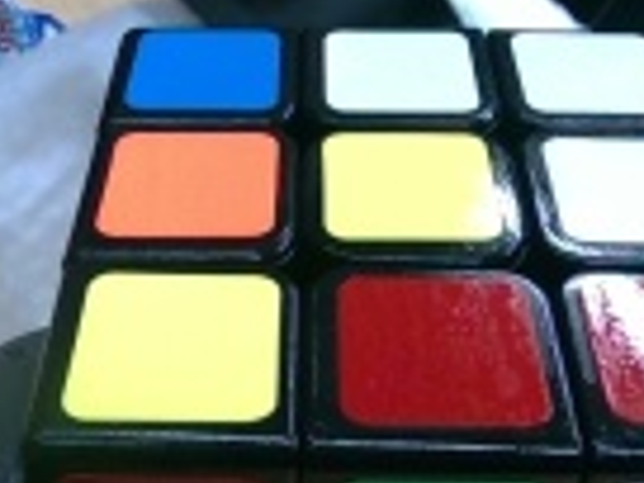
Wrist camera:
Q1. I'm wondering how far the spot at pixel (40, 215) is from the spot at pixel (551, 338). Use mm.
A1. 95 mm

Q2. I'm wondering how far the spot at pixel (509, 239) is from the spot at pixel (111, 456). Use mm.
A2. 36 mm

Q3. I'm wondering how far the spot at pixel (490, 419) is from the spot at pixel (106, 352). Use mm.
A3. 28 mm

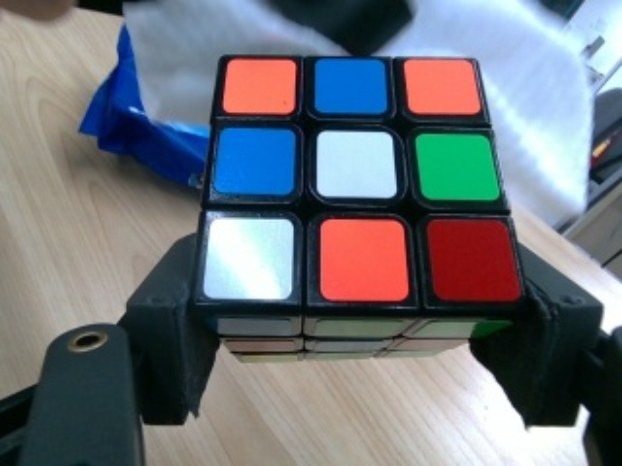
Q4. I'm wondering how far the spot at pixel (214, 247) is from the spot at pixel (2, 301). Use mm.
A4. 143 mm

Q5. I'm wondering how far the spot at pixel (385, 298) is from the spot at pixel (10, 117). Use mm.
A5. 275 mm

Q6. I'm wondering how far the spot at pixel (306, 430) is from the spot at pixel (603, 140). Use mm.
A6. 3754 mm

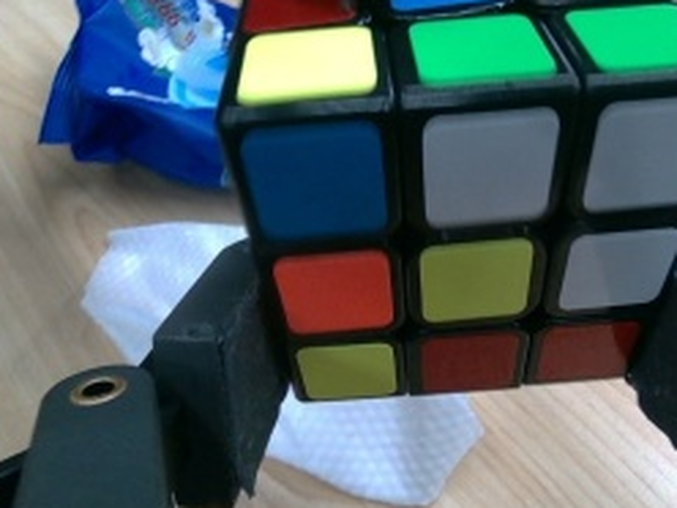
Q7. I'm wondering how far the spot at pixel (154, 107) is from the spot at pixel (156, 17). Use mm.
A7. 71 mm

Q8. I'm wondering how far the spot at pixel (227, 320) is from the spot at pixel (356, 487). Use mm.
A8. 114 mm

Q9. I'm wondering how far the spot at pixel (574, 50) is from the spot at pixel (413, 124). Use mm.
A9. 20 mm

